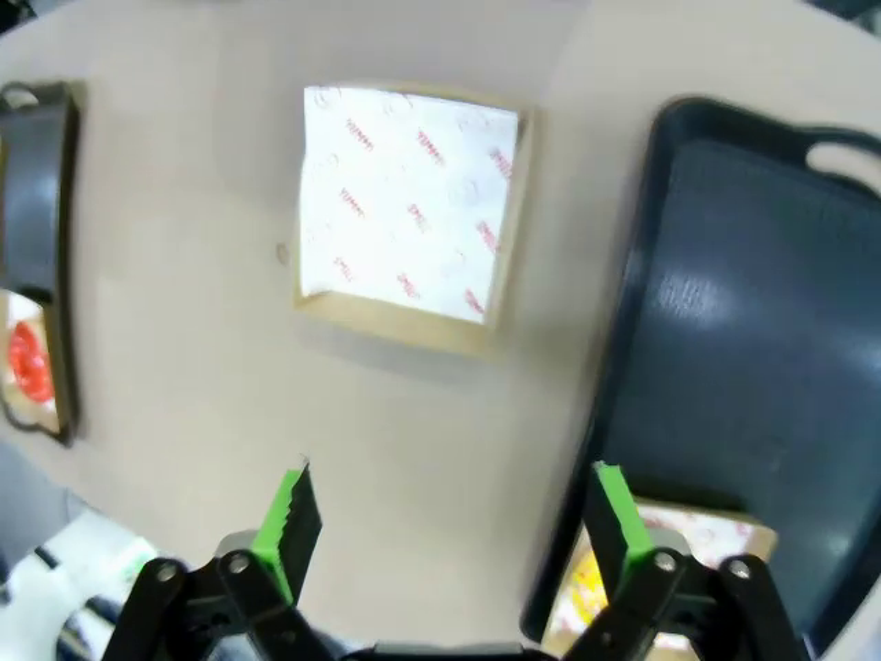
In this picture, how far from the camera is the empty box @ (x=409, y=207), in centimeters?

30.0 cm

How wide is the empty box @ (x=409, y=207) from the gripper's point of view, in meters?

0.137 m

